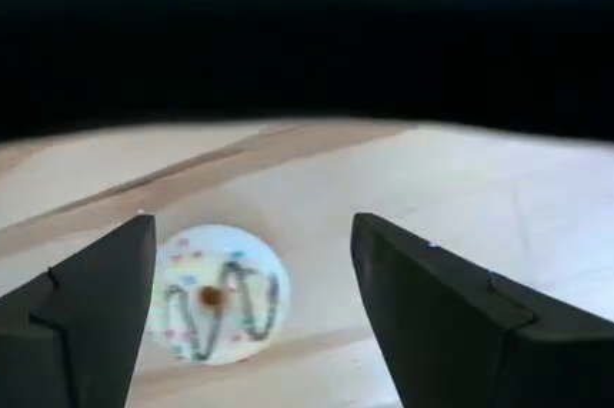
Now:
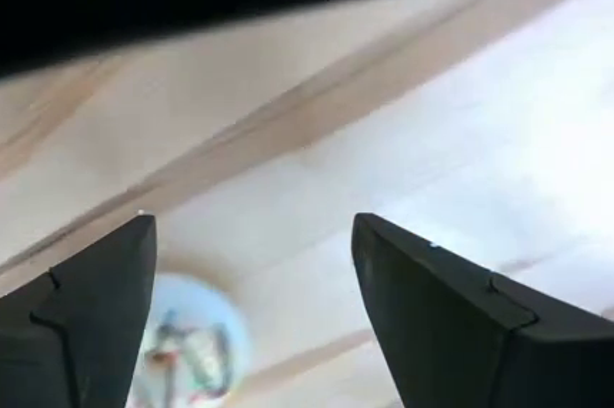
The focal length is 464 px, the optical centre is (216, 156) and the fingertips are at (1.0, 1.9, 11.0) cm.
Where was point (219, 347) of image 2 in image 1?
[271, 292]
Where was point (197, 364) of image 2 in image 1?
[248, 304]
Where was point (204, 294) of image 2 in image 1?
[256, 244]
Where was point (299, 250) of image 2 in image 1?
[340, 221]
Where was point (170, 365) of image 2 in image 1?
[221, 304]
